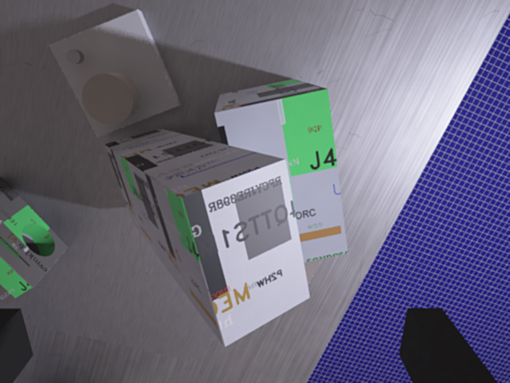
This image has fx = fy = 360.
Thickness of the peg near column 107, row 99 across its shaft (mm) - 33mm
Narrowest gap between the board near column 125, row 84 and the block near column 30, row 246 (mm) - 88mm
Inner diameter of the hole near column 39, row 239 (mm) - 30mm
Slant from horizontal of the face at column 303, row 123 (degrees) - 0°
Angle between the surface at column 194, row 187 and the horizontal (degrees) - 90°
